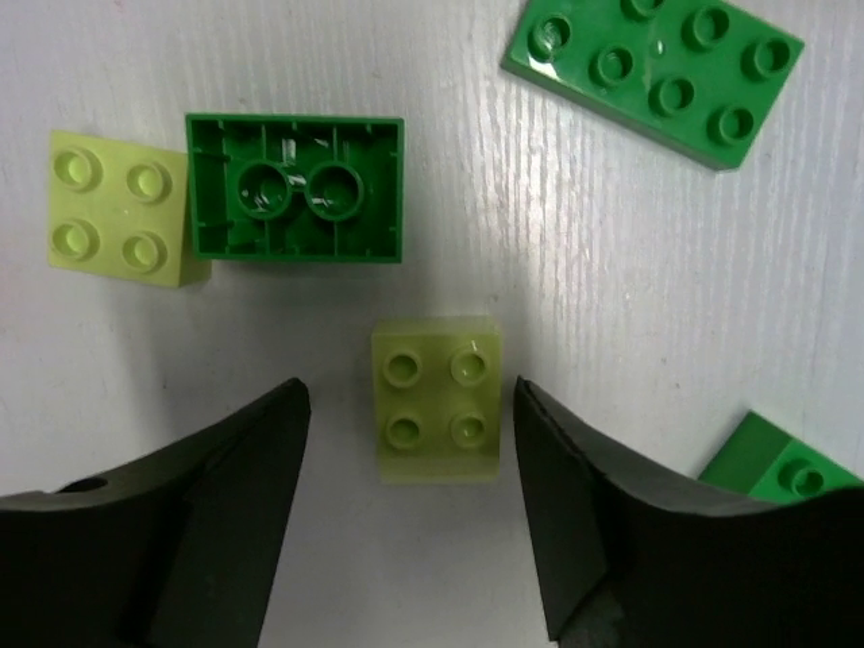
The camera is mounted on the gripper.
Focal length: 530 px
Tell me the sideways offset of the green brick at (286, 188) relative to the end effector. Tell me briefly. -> About 2.6cm to the left, I think.
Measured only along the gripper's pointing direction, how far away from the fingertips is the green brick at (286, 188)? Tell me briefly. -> Roughly 1.7cm ahead of the tips.
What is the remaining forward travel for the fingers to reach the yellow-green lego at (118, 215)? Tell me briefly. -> 1.6cm ahead.
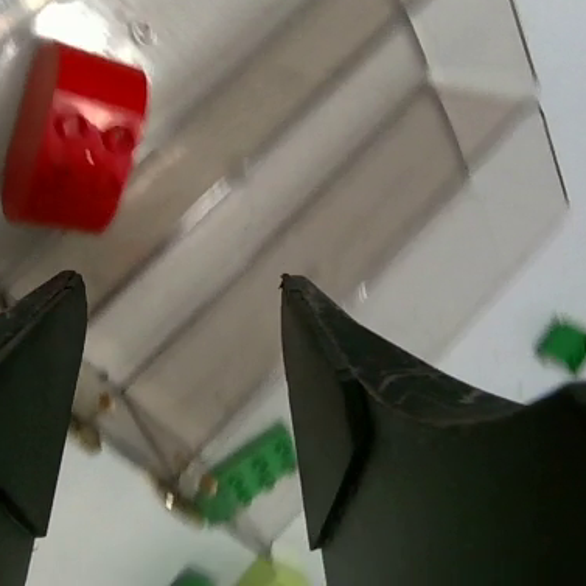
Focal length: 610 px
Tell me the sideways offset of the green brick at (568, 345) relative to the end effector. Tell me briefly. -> About 27.0cm to the right, I think.
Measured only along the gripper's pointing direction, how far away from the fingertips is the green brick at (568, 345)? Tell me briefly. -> Roughly 12.7cm ahead of the tips.
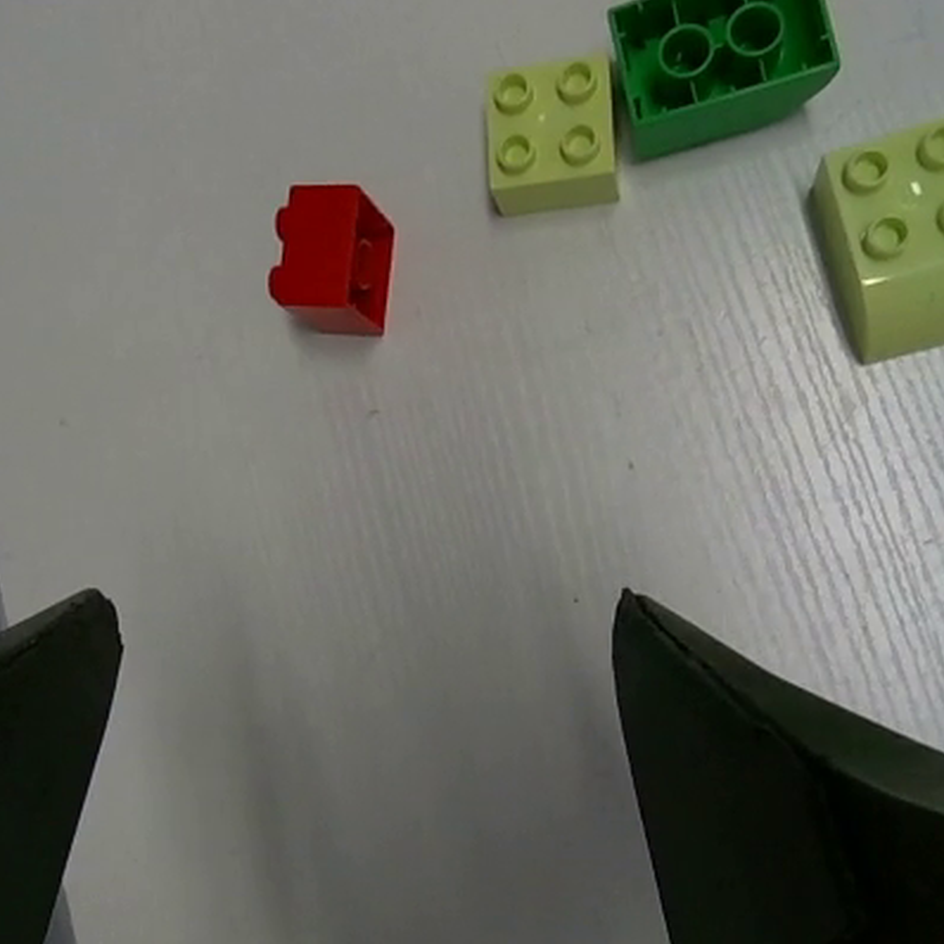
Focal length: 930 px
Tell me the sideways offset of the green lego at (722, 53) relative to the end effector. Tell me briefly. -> About 8.2cm to the right, I think.
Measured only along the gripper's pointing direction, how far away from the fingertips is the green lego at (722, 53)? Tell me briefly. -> Roughly 14.6cm ahead of the tips.
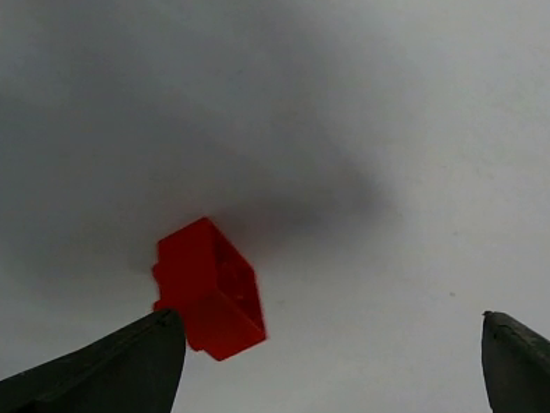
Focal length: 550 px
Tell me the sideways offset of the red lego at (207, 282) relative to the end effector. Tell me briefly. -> About 3.6cm to the left, I think.
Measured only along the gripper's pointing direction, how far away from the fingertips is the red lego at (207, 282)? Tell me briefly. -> Roughly 1.4cm ahead of the tips.
